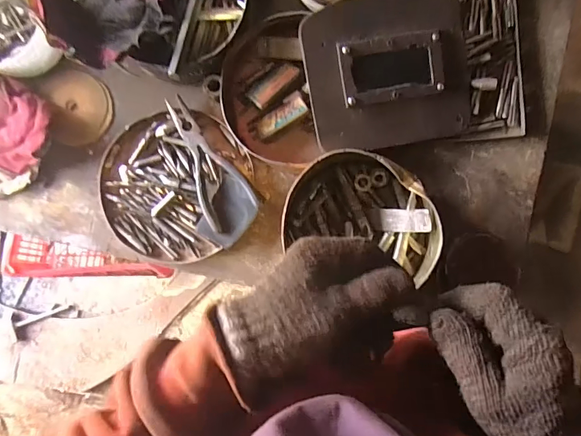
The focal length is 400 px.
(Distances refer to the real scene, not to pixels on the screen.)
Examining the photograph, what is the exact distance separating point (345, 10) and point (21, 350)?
1301 mm

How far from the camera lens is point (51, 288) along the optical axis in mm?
1278

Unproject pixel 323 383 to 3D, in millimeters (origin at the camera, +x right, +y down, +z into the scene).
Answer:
(30, 140, 341)

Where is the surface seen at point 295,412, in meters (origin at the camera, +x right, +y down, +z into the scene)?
(0.004, 0.116, 0.241)

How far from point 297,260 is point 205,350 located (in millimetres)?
82

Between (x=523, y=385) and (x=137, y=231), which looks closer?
(x=523, y=385)

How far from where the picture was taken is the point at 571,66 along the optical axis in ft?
3.80

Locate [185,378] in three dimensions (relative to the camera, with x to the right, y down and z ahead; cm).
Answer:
(-6.4, 10.0, 25.9)

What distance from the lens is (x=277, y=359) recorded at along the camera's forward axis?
0.26m

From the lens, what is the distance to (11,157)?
567 millimetres

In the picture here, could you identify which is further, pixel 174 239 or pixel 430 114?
pixel 174 239

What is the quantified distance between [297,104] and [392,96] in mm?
124

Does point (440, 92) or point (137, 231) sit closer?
point (440, 92)

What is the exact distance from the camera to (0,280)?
4.136 ft

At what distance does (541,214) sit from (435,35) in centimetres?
88.2

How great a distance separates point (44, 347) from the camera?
126.3cm

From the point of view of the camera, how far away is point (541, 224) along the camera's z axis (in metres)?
1.12

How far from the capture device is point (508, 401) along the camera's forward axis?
252mm

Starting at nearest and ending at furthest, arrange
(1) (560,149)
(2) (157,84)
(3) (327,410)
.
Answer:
(3) (327,410), (2) (157,84), (1) (560,149)

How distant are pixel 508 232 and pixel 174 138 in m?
0.47

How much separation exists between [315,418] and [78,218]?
466mm

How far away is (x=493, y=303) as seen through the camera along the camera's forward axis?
266 mm

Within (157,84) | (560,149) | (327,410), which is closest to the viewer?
(327,410)
